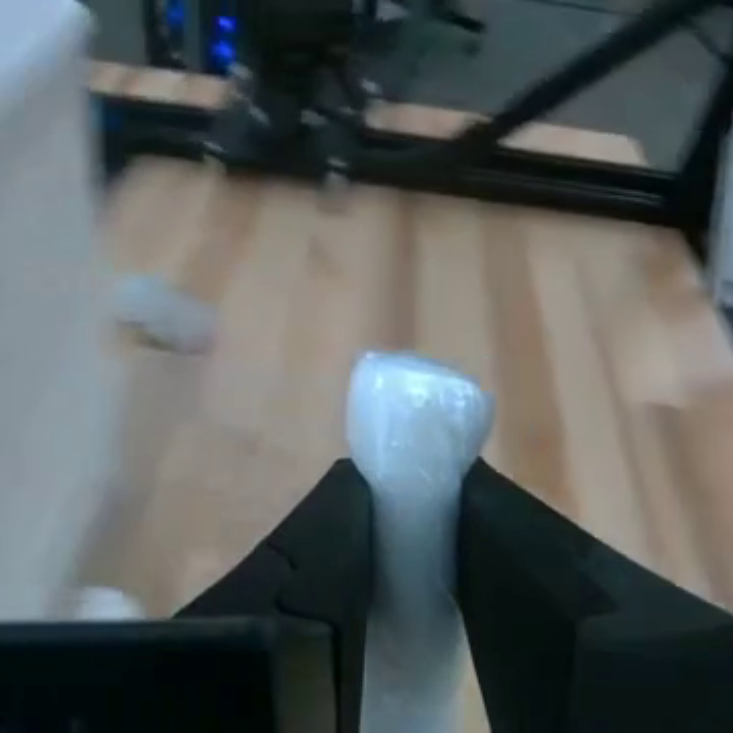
Q: Find a white cylinder. Give the pixel, then the depth in inches.
A: column 416, row 416, 4 inches
